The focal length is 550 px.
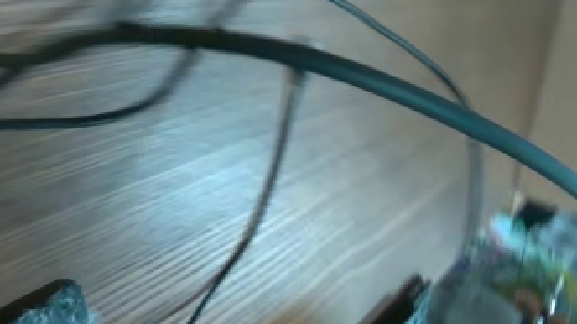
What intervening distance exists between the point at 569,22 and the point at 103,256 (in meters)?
0.781

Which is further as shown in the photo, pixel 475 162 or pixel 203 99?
pixel 475 162

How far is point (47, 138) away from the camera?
0.213 meters

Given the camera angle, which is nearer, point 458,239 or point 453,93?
point 453,93

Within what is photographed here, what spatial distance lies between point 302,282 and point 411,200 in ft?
0.556

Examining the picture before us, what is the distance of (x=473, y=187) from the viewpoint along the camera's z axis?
2.220 ft

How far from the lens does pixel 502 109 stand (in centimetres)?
67.1

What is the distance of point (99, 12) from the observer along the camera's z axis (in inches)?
8.22

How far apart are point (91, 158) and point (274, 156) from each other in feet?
0.391

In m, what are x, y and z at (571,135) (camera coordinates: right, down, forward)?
(0.459, -0.042, 0.834)

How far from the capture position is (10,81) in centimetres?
19.5

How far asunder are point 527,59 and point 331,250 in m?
0.438

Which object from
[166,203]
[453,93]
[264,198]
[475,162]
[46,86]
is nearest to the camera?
[46,86]

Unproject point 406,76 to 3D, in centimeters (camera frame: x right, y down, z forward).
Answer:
(9.5, -6.8, 42.5)

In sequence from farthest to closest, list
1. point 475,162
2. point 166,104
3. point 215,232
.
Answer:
point 475,162, point 215,232, point 166,104

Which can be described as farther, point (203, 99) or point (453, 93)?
point (453, 93)

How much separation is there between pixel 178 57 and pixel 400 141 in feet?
0.839

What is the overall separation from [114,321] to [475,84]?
1.407 feet

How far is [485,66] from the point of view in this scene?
56.7cm

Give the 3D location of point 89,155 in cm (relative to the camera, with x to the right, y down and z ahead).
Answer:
(-7.8, -0.3, 22.9)

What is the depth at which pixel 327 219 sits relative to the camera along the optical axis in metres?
0.403

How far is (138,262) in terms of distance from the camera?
0.272m

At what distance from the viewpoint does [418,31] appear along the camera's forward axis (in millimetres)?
414
